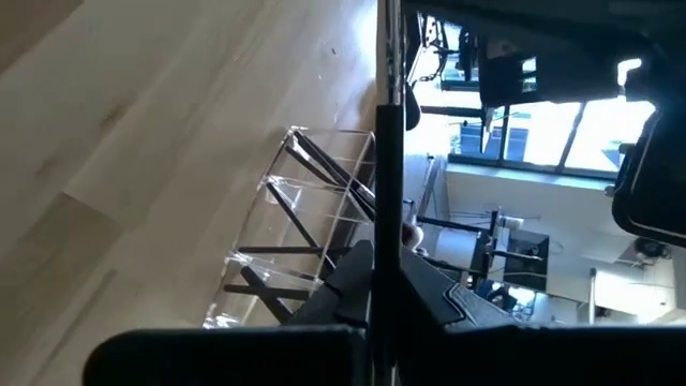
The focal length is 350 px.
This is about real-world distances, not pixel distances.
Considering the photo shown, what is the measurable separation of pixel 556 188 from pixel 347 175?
4.522 m

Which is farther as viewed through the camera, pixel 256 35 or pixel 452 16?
pixel 256 35

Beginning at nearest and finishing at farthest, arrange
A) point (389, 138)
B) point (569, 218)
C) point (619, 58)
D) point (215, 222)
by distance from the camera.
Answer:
1. point (389, 138)
2. point (619, 58)
3. point (215, 222)
4. point (569, 218)

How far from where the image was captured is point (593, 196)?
391.1cm

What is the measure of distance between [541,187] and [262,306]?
4.569 meters

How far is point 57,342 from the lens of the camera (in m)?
0.169

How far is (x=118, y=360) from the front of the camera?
36 millimetres

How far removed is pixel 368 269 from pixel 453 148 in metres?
4.928

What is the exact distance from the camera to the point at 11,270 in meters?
0.148

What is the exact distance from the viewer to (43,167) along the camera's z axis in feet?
0.499

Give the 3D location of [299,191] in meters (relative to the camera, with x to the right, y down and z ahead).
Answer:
(-0.050, -0.004, 0.343)

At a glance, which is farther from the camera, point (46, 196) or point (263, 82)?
point (263, 82)

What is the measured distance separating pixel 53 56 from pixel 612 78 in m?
0.213

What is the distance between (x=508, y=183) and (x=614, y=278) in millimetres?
1495

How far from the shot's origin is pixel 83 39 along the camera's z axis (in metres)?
0.158

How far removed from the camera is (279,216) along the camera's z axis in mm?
317

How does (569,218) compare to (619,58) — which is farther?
(569,218)

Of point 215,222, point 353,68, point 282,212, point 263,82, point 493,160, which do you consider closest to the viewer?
point 215,222

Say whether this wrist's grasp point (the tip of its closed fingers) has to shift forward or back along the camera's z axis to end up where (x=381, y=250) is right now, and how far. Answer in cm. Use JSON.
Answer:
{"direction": "back", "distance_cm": 2.7}

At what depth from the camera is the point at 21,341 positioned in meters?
0.156

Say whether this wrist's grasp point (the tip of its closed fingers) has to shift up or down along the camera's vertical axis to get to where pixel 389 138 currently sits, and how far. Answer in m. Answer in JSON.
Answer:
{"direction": "up", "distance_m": 0.031}

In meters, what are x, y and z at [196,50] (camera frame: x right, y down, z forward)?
(-0.095, -0.088, 0.214)

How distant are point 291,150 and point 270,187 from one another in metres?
0.038

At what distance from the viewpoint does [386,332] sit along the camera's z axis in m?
0.082

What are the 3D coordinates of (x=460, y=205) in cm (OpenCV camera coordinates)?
(150.9, 13.9, 484.9)

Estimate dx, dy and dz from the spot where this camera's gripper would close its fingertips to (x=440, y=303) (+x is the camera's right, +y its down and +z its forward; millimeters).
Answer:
(6, 2, -42)

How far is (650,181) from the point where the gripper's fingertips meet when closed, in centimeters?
10.1
